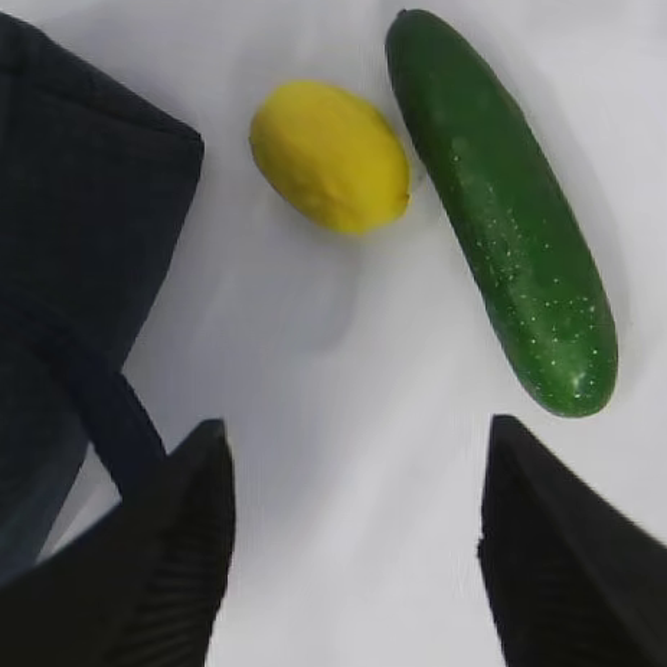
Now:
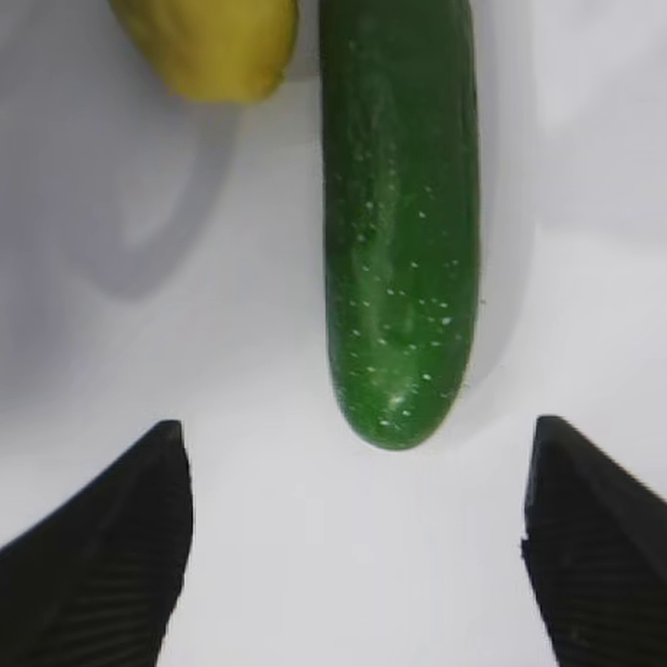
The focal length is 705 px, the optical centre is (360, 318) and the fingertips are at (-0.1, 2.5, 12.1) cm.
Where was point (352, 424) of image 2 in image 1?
[551, 407]
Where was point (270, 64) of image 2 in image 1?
[403, 191]
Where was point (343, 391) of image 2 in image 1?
[539, 385]
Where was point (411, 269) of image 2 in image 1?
[554, 284]
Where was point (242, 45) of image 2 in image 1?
[385, 186]
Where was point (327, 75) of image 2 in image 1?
[442, 186]
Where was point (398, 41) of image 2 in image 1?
[484, 143]
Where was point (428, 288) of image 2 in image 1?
[571, 292]
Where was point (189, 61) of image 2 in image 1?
[353, 209]
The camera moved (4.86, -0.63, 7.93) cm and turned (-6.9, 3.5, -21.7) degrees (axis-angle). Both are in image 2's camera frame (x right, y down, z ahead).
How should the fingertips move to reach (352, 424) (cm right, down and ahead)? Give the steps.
In image 1: (551, 407)
Lens distortion: small
Corrected for the turn = (551, 407) rotated by (6.9, -3.5, 21.7) degrees = (475, 378)
Shift in x = 475 - 352 = 123 px
Pixels from centre = 475 - 360 = 115 px
Depth = (focal length * move right - pixels from centre * move ahead) / shift = (705 * 4.86 - 115 * 7.93) / 123 = (3426.3 - 911.95) / 123 = 2514.35 / 123 = 20.4 cm
Right of the camera = (x - centre x) * depth / focal length = (352 - 360) * 20.4 / 705 = -0.2 cm
Down from the camera = (y - centre y) * depth / focal length = (424 - 318) * 20.4 / 705 = 3.1 cm
Offset = (right, down, depth) - fingertips = (-0.2, 3.1, 20.4) - (-0.1, 2.5, 12.1) = (-0.1, 0.6, 8.3) cm
Is that point where the fingertips would close? no
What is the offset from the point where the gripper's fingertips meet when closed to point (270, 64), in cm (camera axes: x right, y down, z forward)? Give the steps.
In image 1: (403, 191)
Lens distortion: small
Corrected for the turn = (403, 191) rotated by (6.9, -3.5, 21.7) degrees = (423, 121)
Shift in x = 423 - 270 = 153 px
Pixels from centre = 423 - 360 = 63 px
Depth = (focal length * move right - pixels from centre * move ahead) / shift = (705 * 4.86 - 63 * 7.93) / 153 = (3426.3 - 499.59) / 153 = 2926.71 / 153 = 19.1 cm
Right of the camera = (x - centre x) * depth / focal length = (270 - 360) * 19.1 / 705 = -2.4 cm
Down from the camera = (y - centre y) * depth / focal length = (64 - 318) * 19.1 / 705 = -6.9 cm
Offset = (right, down, depth) - fingertips = (-2.4, -6.9, 19.1) - (-0.1, 2.5, 12.1) = (-2.3, -9.4, 7.0) cm
Is that point where the fingertips would close? no
